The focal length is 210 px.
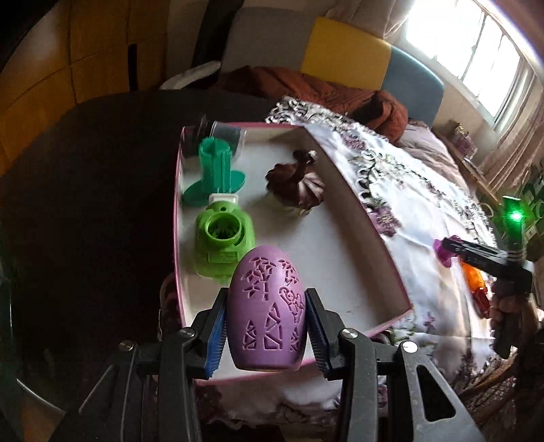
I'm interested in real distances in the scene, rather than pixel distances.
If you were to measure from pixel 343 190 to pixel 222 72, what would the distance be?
942 mm

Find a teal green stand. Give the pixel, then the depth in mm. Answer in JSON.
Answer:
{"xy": [216, 170], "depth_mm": 195}

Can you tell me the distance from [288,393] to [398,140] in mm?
808

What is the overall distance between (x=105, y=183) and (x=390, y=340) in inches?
14.99

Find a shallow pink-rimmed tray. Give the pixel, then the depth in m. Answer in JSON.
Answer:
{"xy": [360, 218], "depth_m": 0.215}

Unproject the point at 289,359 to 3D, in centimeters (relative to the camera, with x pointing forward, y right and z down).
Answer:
(8.2, 1.0, 5.5)

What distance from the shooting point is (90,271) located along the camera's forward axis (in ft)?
0.491

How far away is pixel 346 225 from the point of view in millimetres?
229

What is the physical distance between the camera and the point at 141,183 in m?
0.219

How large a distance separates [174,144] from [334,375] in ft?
1.063

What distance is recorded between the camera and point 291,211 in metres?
0.225

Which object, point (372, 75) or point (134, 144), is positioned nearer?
point (134, 144)

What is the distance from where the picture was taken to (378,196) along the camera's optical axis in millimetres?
282

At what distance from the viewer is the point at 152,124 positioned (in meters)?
0.298

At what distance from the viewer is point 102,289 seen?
0.474ft

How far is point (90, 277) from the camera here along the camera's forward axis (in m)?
0.146

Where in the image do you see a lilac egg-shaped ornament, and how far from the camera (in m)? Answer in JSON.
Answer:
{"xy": [267, 306], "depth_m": 0.092}

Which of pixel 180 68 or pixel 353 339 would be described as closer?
pixel 353 339

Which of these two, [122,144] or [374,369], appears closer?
[374,369]

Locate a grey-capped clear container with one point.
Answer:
(226, 134)

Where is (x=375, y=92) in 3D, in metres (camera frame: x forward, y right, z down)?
(0.607, 0.431, -0.580)
